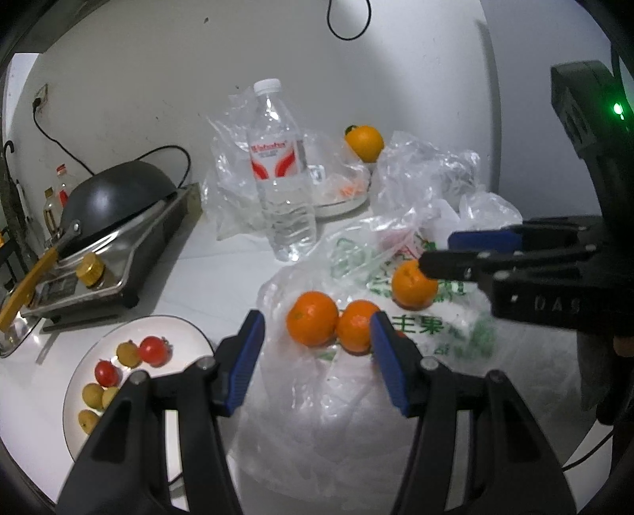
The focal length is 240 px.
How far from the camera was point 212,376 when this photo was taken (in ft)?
0.232

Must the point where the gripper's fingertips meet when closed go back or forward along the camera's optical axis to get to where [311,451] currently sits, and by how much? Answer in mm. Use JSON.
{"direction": "back", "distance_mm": 21}

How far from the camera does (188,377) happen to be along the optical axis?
66 mm

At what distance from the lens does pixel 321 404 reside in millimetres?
143

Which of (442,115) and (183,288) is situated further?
(442,115)

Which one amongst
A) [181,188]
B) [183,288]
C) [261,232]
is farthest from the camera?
[181,188]

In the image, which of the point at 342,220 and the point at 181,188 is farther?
the point at 181,188

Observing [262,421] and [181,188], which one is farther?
[181,188]

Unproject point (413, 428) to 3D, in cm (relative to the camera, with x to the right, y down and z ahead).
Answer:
(6.3, 11.0, 11.6)

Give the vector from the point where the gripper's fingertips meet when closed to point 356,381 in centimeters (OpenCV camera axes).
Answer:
(3.0, 5.6, 2.7)

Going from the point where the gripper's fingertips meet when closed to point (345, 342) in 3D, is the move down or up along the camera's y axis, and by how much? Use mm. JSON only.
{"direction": "down", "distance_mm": 28}

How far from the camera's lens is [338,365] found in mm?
171

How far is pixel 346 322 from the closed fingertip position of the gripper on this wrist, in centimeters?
4.4

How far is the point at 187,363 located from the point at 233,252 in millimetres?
212

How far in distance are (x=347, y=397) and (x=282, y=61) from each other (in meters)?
0.666

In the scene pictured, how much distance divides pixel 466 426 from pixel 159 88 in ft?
2.644

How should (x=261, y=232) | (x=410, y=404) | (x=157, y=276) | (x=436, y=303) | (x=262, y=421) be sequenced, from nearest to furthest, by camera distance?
(x=410, y=404) < (x=262, y=421) < (x=436, y=303) < (x=157, y=276) < (x=261, y=232)

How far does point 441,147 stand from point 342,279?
197 millimetres

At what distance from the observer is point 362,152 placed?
50.3 centimetres

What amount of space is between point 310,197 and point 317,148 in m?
0.132

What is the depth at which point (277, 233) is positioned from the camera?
0.298 metres

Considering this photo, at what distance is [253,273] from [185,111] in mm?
493

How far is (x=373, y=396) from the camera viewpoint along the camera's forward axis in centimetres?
14.4

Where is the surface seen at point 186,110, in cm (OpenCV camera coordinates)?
(-32.6, -36.9, 47.2)

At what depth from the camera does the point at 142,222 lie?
1.025 feet

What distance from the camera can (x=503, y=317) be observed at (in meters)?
0.070

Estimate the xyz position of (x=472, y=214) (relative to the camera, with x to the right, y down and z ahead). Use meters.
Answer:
(0.188, -0.049, 0.242)
